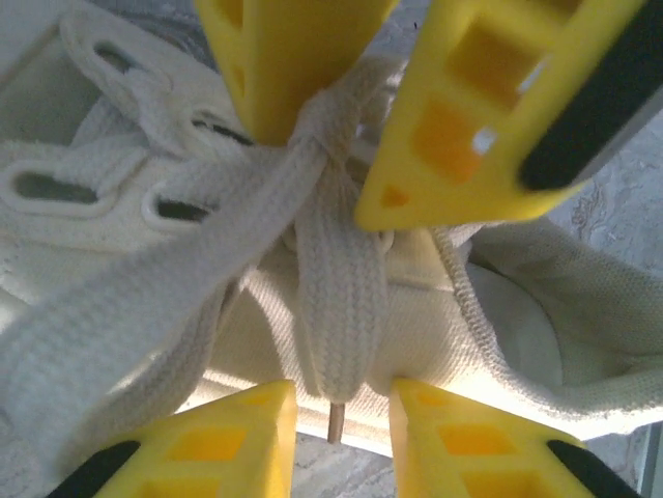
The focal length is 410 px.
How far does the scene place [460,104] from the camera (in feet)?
0.168

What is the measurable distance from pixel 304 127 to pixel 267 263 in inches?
1.10

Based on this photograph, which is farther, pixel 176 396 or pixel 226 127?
pixel 226 127

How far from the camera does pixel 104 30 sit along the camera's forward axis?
0.344ft

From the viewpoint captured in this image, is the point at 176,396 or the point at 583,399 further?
the point at 583,399

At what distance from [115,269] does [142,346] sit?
0.042 ft

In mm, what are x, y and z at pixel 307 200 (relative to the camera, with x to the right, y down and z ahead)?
(-5, -9, 76)

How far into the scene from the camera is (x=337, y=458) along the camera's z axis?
0.465 ft

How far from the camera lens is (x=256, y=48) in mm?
72

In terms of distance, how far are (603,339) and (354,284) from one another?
9.6cm

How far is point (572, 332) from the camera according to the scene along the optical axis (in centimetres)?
14.1

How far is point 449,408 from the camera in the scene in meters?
0.075

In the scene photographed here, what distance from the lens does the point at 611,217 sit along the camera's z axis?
0.861ft

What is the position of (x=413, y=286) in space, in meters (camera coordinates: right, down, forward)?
(0.015, 0.007, 0.081)

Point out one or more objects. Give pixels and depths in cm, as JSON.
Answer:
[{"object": "crossed knot", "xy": [322, 136], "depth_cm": 7.5}]

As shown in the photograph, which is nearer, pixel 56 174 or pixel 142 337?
pixel 142 337

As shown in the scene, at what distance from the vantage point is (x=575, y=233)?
0.790 ft

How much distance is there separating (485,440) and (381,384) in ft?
0.087
